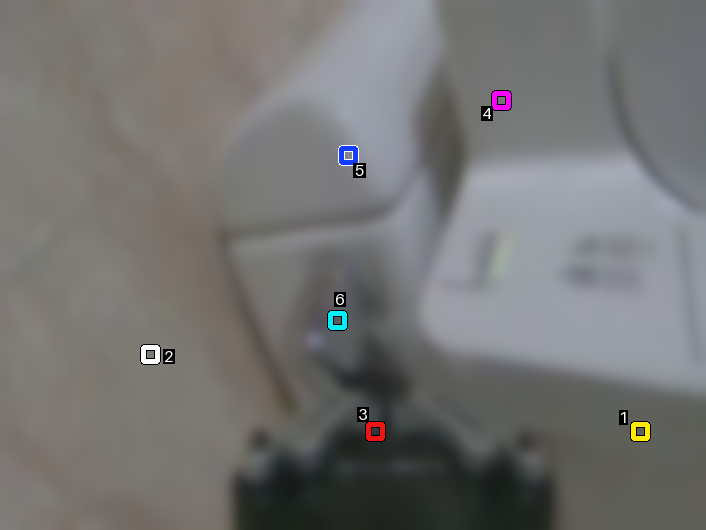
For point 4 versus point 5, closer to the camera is point 4.
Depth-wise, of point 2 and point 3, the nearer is point 3.
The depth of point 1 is 14.7 cm.
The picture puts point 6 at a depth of 26.5 cm.
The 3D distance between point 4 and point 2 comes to 29.9 cm.
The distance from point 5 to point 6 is 8.1 cm.
